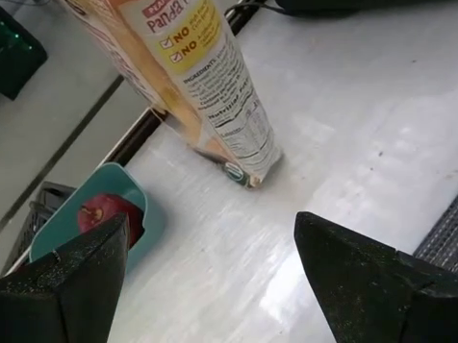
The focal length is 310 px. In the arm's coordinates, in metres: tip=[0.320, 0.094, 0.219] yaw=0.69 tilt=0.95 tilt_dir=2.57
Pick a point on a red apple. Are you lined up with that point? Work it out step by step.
Red apple: at (106, 205)
Spot straight below the gripper: (291, 308)
Gap right in the picture ≈ -0.159 m
Gap up in the picture ≈ 0.096 m
Picture right, in the arm's axes = (cos(yaw), sin(yaw)) = (cos(0.69), sin(0.69)) = (0.771, 0.637)
Picture up, in the arm's axes = (-sin(yaw), cos(yaw)) = (-0.637, 0.771)
Move = gap right × picture right + gap up × picture up = -0.159 × (0.771, 0.637) + 0.096 × (-0.637, 0.771) = (-0.184, -0.027) m
Target = tip + move = (0.320, 0.094) + (-0.184, -0.027) = (0.136, 0.067) m
Distance to move = √((-0.184)² + (-0.027)²) = 0.186 m
Lined up (within 0.02 m)? 0.186 ≥ 0.02, so no
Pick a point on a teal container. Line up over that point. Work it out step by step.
Teal container: at (110, 181)
Spot straight below the gripper: (291, 308)
Gap right in the picture ≈ -0.185 m
Gap up in the picture ≈ 0.148 m
Picture right, in the arm's axes = (cos(yaw), sin(yaw)) = (cos(0.69), sin(0.69)) = (0.771, 0.637)
Picture up, in the arm's axes = (-sin(yaw), cos(yaw)) = (-0.637, 0.771)
Move = gap right × picture right + gap up × picture up = -0.185 × (0.771, 0.637) + 0.148 × (-0.637, 0.771) = (-0.237, -0.004) m
Target = tip + move = (0.320, 0.094) + (-0.237, -0.004) = (0.083, 0.090) m
Distance to move = √((-0.237)² + (-0.004)²) = 0.237 m
Already lined up (within 0.02 m)? 0.237 ≥ 0.02, so no
